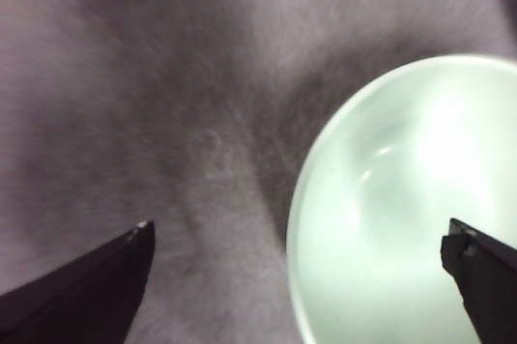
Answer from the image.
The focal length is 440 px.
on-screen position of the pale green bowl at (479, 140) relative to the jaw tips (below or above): above
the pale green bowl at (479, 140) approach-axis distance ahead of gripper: 0.069 m
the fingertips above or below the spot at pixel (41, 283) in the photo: above
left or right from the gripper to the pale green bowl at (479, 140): right
